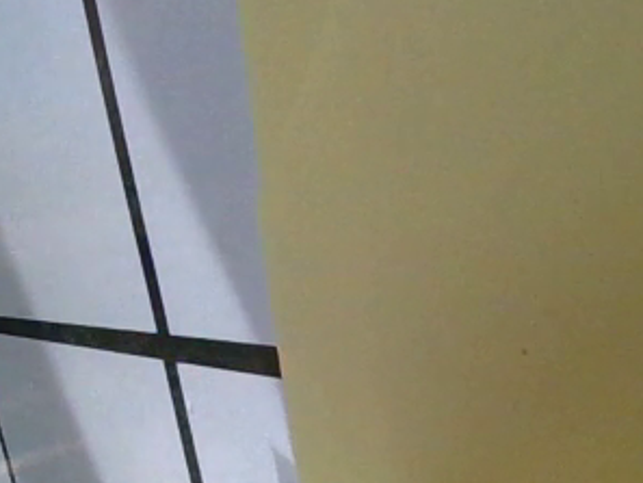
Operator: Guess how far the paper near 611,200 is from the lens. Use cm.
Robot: 5.9 centimeters.
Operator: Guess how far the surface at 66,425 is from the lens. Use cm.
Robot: 16.7 centimeters.
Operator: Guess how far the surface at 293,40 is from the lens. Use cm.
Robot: 8.2 centimeters.
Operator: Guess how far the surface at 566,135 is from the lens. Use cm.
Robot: 6.1 centimeters.
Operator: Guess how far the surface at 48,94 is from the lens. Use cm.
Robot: 13.8 centimeters.
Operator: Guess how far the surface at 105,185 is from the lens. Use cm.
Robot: 12.9 centimeters.
